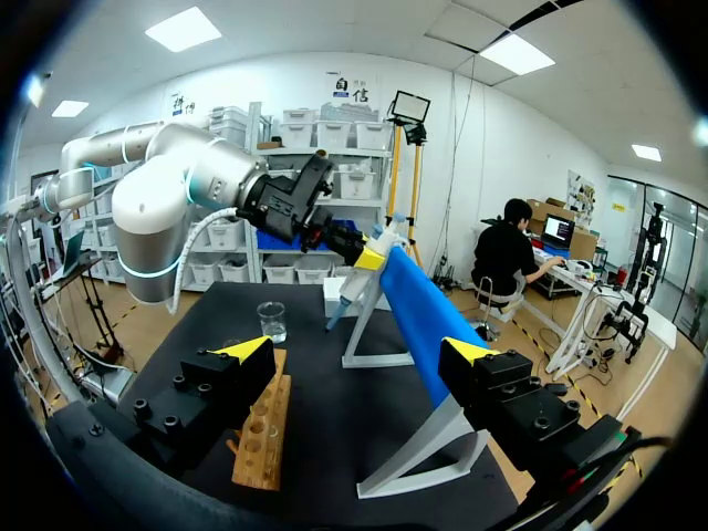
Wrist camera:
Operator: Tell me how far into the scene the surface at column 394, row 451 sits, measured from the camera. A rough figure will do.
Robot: 27 centimetres.
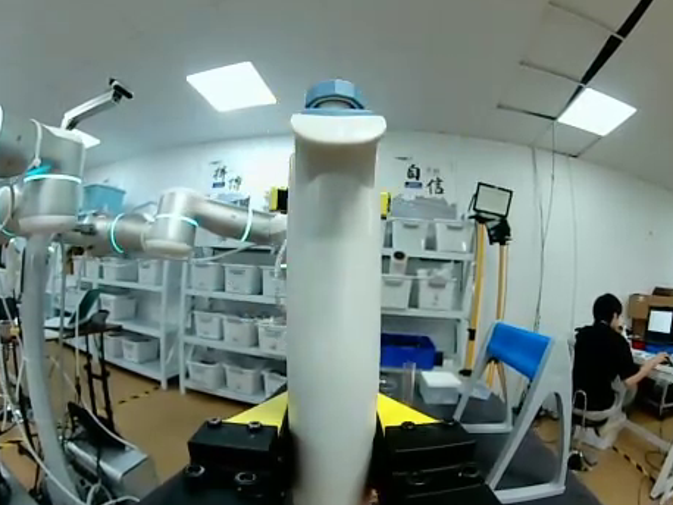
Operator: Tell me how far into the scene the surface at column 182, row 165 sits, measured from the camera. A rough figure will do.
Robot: 324 centimetres.
